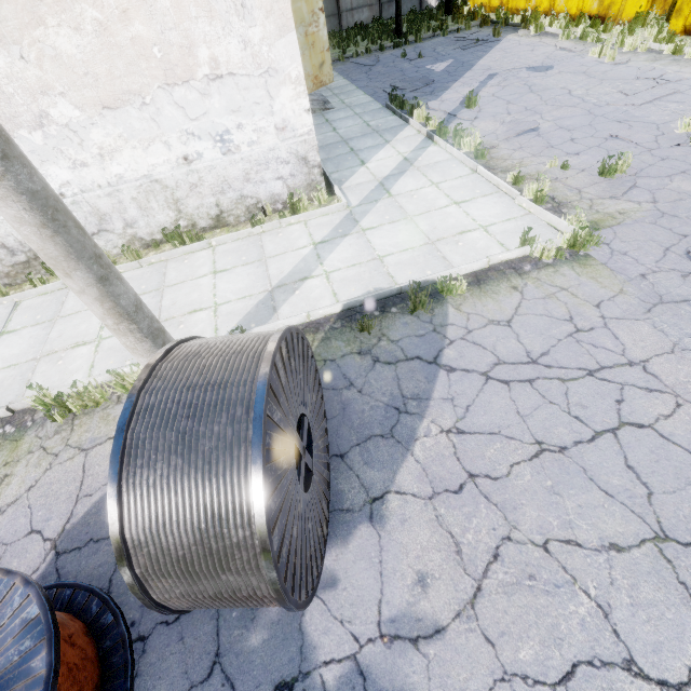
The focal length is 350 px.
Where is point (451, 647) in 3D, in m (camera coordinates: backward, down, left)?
(-2.72, 2.38, -0.84)

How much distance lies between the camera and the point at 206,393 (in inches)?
82.9

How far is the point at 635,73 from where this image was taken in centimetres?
1026

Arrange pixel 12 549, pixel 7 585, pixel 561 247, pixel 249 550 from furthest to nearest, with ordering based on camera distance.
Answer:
pixel 561 247
pixel 12 549
pixel 7 585
pixel 249 550

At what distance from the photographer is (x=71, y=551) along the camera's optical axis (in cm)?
364

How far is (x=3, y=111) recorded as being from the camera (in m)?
5.54

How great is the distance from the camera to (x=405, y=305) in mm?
5309

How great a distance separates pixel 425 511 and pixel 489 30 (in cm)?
2269

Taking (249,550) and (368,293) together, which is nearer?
(249,550)

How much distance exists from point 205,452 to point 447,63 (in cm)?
1796

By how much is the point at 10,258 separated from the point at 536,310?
9872mm

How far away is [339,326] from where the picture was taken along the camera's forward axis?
521cm

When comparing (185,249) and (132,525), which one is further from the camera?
(185,249)

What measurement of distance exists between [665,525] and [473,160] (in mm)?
7837

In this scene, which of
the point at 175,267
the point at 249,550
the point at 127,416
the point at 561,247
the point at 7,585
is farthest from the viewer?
the point at 175,267

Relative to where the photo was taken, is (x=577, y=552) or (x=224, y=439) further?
(x=577, y=552)

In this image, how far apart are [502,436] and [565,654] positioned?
5.80 feet

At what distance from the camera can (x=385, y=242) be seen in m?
6.48

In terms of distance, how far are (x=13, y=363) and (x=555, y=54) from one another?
18616 millimetres

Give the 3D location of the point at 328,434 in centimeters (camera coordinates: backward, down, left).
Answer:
(-408, 105, 20)

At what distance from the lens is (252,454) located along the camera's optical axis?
6.10 ft

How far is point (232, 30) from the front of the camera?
5.59m

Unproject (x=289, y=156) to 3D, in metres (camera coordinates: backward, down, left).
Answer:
(-7.12, -3.90, 1.15)
